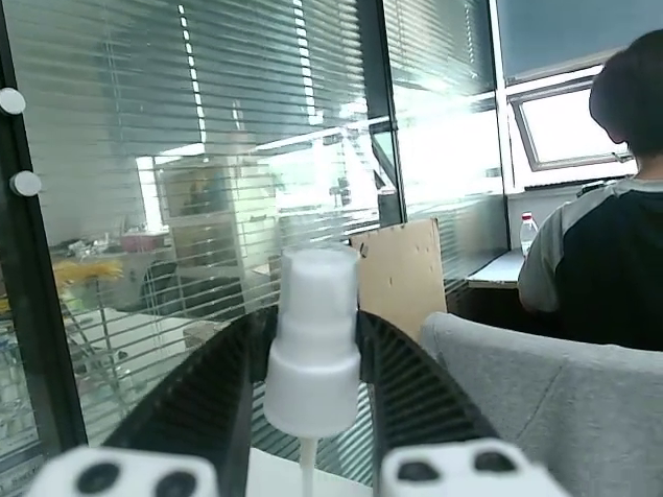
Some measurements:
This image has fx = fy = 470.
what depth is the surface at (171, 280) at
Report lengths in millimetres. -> The camera is 742mm from the surface at (171, 280).
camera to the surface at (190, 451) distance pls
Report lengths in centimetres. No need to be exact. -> 8cm.
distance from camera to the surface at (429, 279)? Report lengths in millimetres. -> I'd estimate 1121mm.
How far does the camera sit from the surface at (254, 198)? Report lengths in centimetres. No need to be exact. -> Its depth is about 85cm.
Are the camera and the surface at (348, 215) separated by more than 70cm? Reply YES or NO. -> YES
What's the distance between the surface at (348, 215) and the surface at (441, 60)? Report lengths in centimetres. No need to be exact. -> Approximately 60cm.
